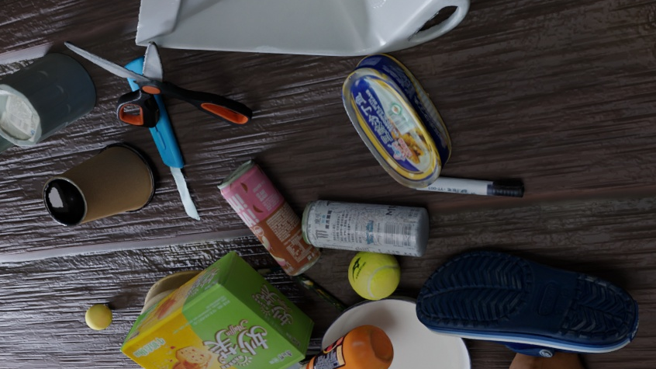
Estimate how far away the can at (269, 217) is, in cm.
89.1
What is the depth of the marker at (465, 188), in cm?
80.3
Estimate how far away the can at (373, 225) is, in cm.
85.4
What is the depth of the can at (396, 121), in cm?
76.7
